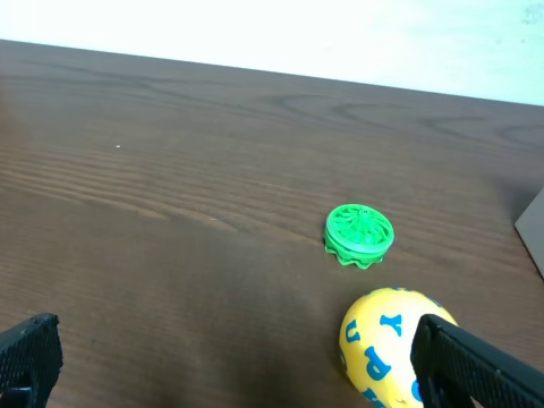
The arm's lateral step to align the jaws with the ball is 78 millimeters right.
